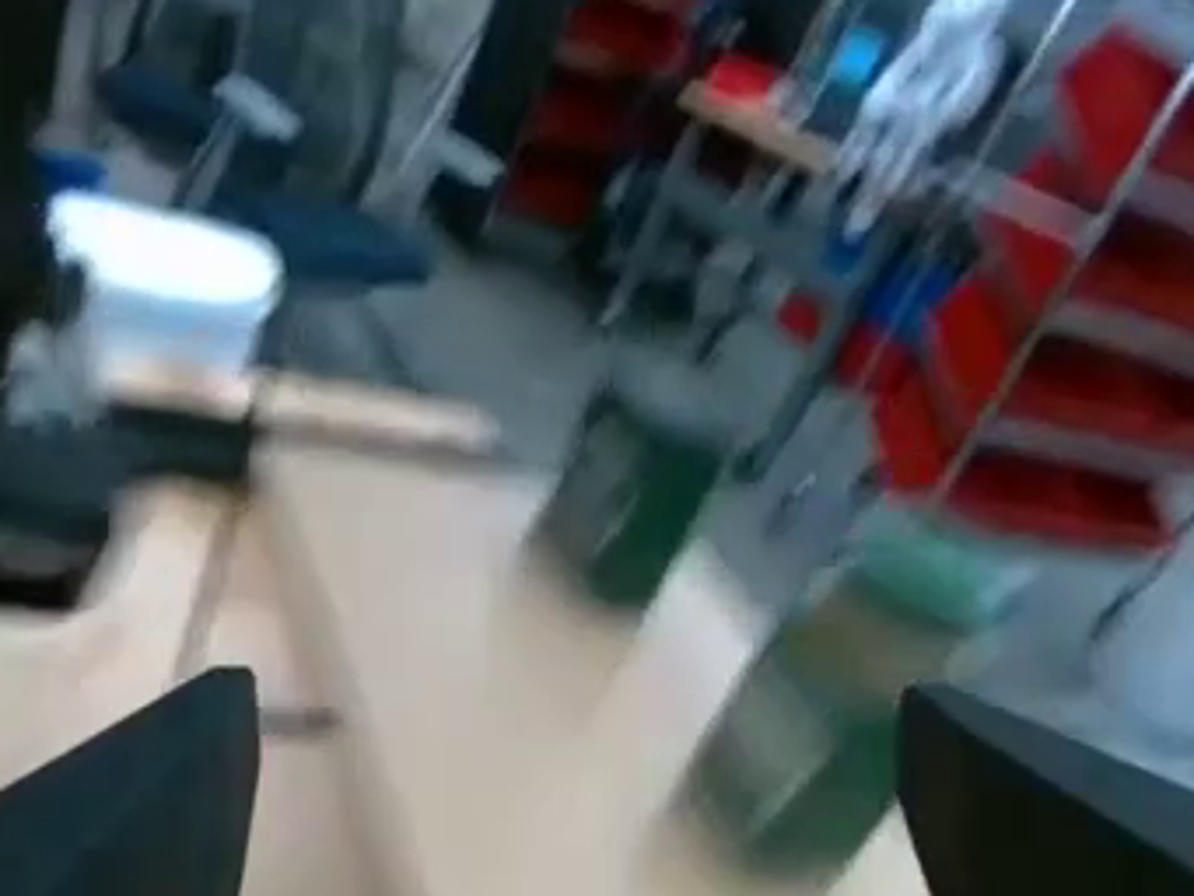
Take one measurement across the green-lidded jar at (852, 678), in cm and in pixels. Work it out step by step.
True size ≈ 10.3 cm
Endpoints: (743, 862), (937, 537)
Apparent size = sqrt((937 - 743)^2 + (862 - 537)^2) = 378 px
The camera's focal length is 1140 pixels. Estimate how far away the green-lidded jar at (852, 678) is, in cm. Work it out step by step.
Depth = focal length * true size / apparent size = 1140 * 10.3 / 378 = 31.1 cm
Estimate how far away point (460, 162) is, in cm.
307.5
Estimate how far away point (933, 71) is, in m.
3.192
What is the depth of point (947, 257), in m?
3.282
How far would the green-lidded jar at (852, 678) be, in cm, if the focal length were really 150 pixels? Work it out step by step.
Depth = focal length * true size / apparent size = 150 * 10.3 / 378 = 4.1 cm
